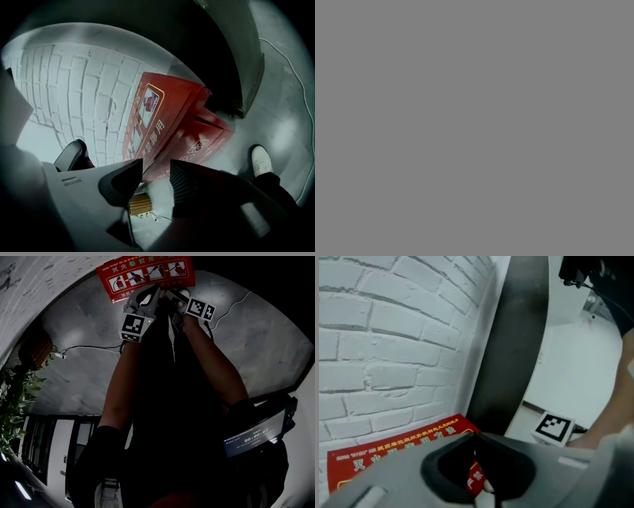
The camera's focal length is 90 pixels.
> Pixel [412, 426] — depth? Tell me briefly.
Approximately 242 mm.
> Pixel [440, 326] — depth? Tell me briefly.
Approximately 219 mm.
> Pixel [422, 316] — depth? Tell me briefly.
Approximately 173 mm.
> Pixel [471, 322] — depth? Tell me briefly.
Approximately 296 mm.
